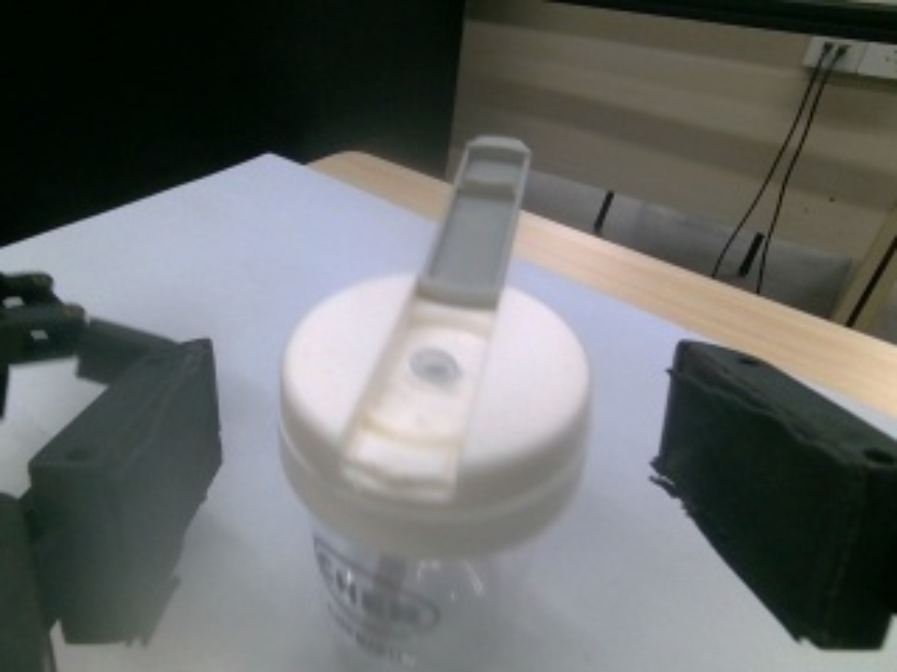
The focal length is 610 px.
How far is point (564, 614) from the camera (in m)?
0.218
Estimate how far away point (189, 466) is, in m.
0.084
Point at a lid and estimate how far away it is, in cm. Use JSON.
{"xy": [433, 385], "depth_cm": 14.8}
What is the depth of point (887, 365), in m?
0.355
